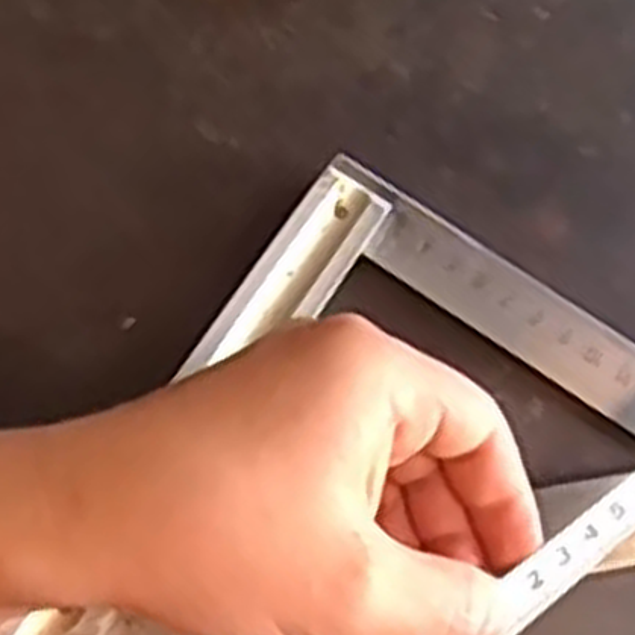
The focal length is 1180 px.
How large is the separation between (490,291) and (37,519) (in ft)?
0.55

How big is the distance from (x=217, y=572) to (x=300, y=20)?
0.682ft

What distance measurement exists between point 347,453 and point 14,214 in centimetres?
14.9

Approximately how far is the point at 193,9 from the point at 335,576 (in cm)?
21.2

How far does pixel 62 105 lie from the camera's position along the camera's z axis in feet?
1.26

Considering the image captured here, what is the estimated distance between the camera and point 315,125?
0.39 metres

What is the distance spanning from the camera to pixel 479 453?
319 millimetres

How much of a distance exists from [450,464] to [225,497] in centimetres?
7.2

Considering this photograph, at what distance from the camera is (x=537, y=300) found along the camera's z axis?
38.0cm

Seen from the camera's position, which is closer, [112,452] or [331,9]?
[112,452]

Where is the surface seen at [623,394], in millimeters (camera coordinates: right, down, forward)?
(93, 23, 378)

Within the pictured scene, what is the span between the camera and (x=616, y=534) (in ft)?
1.10

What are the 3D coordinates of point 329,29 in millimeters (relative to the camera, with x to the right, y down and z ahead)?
(5, -100, 405)

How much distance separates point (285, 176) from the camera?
0.39 meters

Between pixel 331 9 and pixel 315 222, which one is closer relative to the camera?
pixel 315 222

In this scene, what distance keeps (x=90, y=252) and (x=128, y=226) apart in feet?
0.05

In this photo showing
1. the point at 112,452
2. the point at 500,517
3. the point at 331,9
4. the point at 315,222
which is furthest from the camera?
the point at 331,9

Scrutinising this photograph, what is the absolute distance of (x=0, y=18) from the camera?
391mm

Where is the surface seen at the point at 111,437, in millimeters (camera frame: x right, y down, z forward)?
(-49, 29, 284)

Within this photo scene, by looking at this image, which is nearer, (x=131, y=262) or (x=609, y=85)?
(x=131, y=262)

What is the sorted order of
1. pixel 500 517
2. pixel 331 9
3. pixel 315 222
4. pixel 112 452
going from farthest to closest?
1. pixel 331 9
2. pixel 315 222
3. pixel 500 517
4. pixel 112 452

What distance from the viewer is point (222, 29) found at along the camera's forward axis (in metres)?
0.40

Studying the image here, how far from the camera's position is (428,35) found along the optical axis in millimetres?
408
